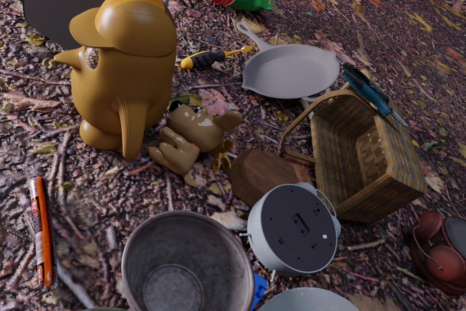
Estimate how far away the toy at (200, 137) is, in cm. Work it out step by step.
Opposite edges: (148, 148), (230, 169)
True size across the view ≈ 12.3 cm
Apparent size = sqrt((230 - 148)^2 + (169 - 148)^2) = 85 px
Focal length ≈ 400 px
Distance = focal length * true size / apparent size = 400 * 12.3 / 85 = 57.9 cm
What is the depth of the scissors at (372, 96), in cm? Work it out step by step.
Opposite edges: (341, 63), (408, 127)
True size across the view ≈ 14.3 cm
Apparent size = sqrt((408 - 341)^2 + (127 - 63)^2) = 93 px
Distance = focal length * true size / apparent size = 400 * 14.3 / 93 = 61.5 cm
